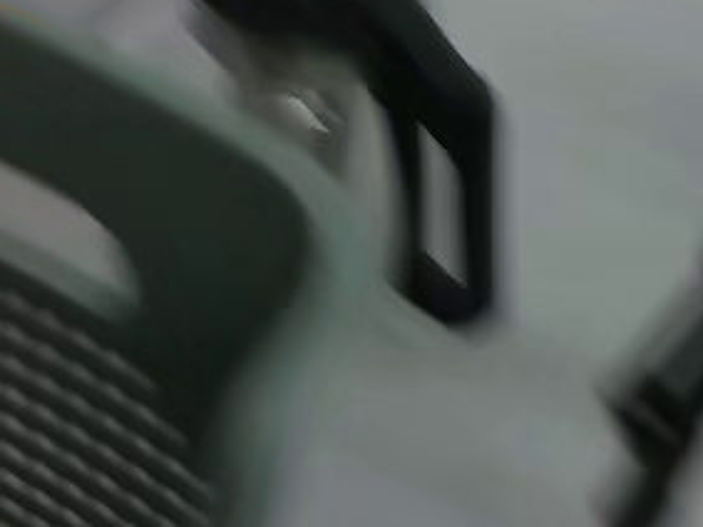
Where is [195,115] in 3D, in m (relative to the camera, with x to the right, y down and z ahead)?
(-0.032, -0.031, 0.314)

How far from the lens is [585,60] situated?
74.5cm

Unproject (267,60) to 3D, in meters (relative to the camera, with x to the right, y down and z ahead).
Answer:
(-0.027, -0.066, 0.493)

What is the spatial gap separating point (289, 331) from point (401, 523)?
0.713ft

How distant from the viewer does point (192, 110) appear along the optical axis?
1.032ft

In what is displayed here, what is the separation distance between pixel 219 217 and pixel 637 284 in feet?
1.078

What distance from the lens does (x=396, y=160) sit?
0.522m

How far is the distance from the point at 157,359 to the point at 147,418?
21 millimetres

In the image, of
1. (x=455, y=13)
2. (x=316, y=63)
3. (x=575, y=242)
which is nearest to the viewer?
(x=316, y=63)

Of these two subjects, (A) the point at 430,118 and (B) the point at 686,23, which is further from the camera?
(B) the point at 686,23

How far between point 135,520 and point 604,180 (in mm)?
341

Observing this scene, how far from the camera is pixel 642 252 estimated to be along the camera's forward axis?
63.3 centimetres

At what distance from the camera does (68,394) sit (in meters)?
0.378

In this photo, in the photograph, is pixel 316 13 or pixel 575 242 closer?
pixel 316 13

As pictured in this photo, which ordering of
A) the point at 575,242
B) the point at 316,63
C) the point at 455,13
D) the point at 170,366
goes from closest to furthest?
the point at 170,366 < the point at 316,63 < the point at 575,242 < the point at 455,13

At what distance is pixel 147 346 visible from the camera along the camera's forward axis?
13.97 inches

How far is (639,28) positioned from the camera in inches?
30.65

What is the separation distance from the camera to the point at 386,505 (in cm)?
50.3

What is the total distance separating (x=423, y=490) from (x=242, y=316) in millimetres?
198

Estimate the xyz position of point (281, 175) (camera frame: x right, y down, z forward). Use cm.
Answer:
(-1.4, -1.8, 30.3)

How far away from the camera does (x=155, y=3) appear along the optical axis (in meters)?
0.708

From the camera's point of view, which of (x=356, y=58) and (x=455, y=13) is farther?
(x=455, y=13)

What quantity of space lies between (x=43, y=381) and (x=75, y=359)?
15 millimetres
